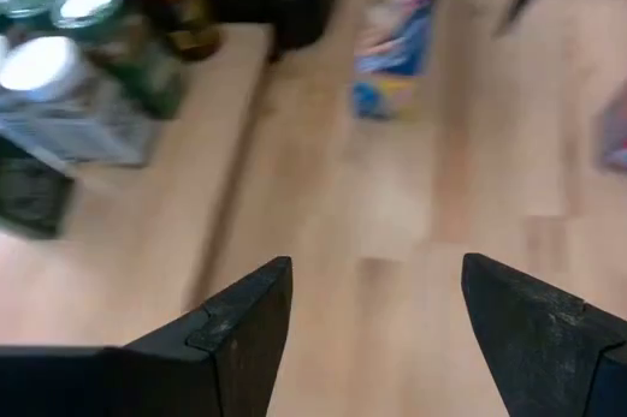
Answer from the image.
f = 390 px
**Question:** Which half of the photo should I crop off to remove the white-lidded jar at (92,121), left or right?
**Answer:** Left.

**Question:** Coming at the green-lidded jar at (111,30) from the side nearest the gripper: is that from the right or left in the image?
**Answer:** Right.

